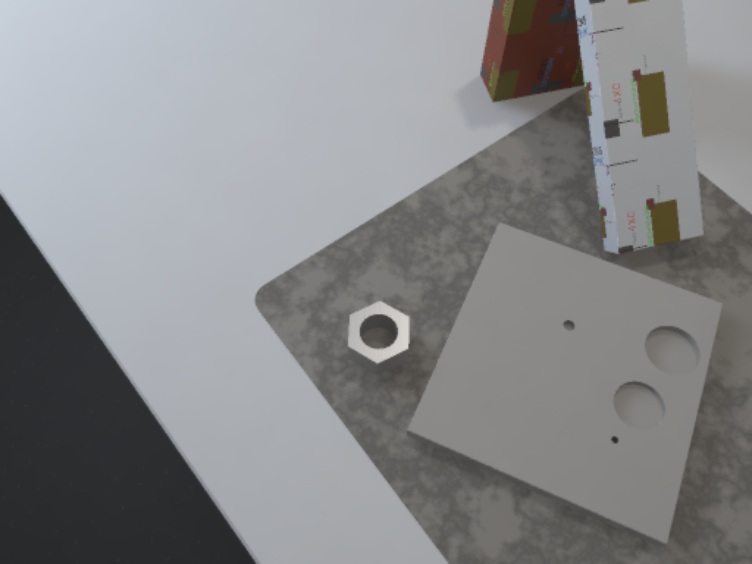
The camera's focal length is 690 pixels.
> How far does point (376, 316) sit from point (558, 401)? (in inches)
5.0
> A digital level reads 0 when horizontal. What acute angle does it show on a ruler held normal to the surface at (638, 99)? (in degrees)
50
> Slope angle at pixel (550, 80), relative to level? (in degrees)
90
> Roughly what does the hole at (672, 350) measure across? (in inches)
1.4
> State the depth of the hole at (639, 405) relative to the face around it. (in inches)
0.2
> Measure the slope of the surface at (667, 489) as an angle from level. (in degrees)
0
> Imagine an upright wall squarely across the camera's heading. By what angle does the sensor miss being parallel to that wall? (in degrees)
61
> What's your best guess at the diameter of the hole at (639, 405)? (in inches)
1.2
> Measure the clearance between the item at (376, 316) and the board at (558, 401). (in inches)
0.8
